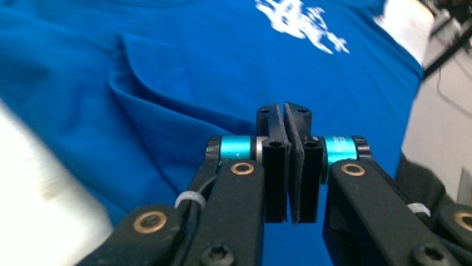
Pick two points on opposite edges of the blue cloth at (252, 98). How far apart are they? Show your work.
Real size ~ 29.8 cm
Edges: (3, 98), (413, 98)
Size in pixels = 413 - 3 = 410 px
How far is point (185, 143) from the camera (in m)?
0.141
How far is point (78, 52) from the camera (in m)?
0.143
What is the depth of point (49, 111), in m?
0.120
